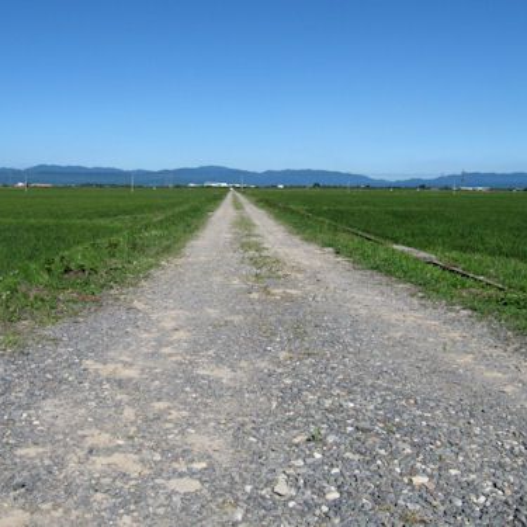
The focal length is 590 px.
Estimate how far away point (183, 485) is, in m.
4.000
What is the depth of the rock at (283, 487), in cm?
397.7
